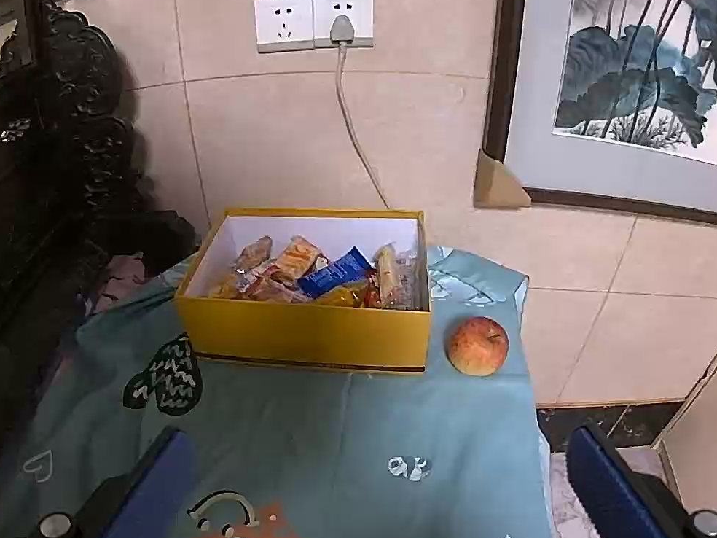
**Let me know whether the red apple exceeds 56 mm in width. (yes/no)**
yes

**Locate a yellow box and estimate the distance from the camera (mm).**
<308, 329>, 538 mm

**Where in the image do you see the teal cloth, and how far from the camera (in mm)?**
<352, 453>, 503 mm

